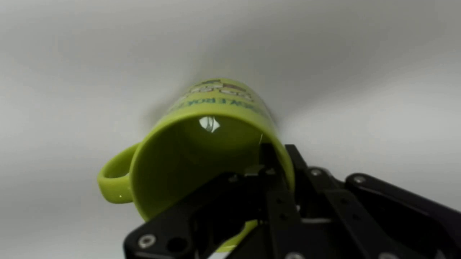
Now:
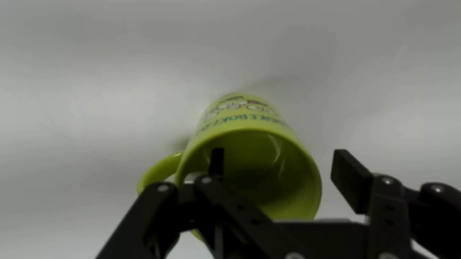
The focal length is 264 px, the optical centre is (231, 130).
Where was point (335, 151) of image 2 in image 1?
on the gripper
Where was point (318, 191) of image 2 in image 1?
moved
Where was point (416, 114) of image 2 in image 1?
out of view
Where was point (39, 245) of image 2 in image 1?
out of view
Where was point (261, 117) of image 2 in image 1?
moved
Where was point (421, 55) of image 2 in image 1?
out of view
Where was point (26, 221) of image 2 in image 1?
out of view
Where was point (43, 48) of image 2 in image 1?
out of view
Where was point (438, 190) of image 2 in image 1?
on the gripper
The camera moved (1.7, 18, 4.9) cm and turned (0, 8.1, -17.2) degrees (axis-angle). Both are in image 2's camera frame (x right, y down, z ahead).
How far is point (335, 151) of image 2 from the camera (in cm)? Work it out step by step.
In image 1: it moves with the camera, so can't triangulate
Depth: about 16.1 cm
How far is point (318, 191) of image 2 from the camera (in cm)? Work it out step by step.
In image 1: it moved, so can't triangulate
Depth: about 15.9 cm
